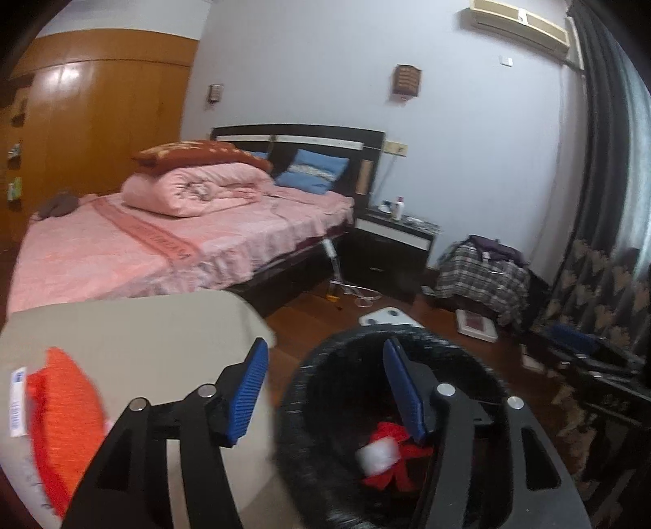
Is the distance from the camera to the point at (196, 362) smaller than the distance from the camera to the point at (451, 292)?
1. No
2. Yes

2

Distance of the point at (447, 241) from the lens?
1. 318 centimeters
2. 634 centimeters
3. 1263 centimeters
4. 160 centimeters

4

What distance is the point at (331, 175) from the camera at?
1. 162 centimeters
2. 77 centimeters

1

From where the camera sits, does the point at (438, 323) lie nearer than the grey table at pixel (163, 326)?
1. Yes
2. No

2

